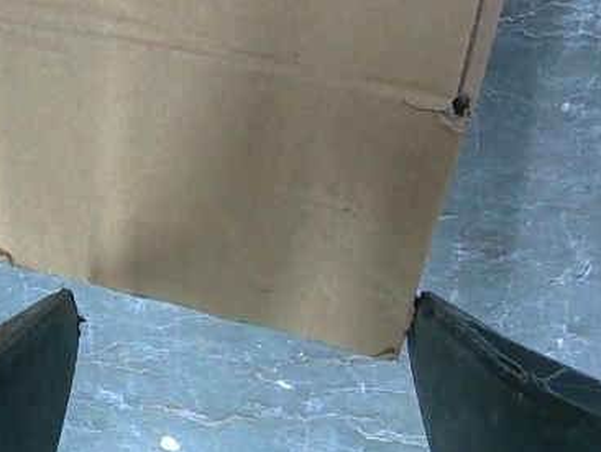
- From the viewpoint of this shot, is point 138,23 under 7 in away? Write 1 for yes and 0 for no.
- 1
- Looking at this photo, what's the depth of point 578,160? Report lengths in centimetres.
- Its depth is about 18.8 cm.
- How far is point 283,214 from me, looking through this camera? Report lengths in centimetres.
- Depth: 13.6 cm.
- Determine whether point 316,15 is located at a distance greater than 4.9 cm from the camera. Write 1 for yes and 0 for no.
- 1
